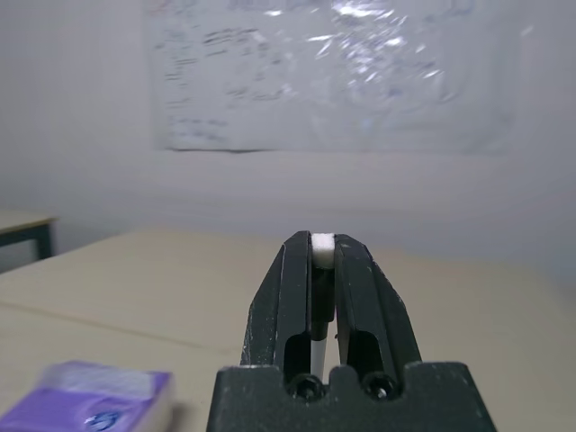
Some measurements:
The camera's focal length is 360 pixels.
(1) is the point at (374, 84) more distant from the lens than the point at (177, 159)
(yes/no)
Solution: no
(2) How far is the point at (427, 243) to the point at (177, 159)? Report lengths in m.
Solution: Estimated: 1.07m.
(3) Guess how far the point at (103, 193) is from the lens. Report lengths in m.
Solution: It's roughly 1.70m from the lens.
